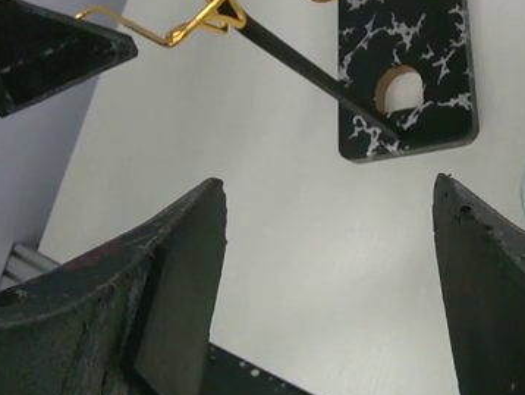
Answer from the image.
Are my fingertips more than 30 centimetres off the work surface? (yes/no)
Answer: yes
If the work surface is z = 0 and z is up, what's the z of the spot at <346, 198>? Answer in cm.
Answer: The spot at <346, 198> is 0.0 centimetres above the work surface.
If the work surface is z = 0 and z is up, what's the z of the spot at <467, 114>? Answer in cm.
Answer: The spot at <467, 114> is 1.7 centimetres above the work surface.
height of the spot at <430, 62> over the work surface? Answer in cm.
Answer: Relative to the work surface, the height of the spot at <430, 62> is 1.8 centimetres.
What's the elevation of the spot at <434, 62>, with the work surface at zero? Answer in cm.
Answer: The spot at <434, 62> is 1.8 centimetres above the work surface.
